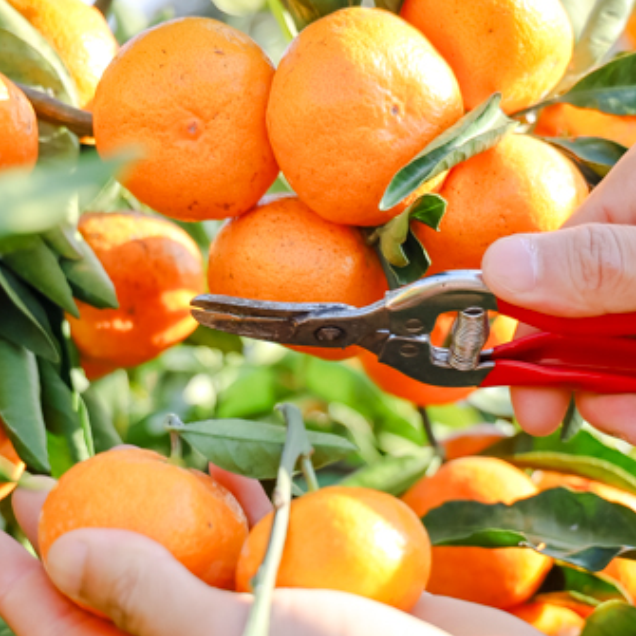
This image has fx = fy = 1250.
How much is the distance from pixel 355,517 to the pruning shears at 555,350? approximately 0.097 meters
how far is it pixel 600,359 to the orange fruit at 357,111 approximately 0.118 meters
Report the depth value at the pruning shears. approximately 0.362 meters
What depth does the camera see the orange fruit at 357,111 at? approximately 0.298 meters
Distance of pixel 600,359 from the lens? approximately 0.369 meters
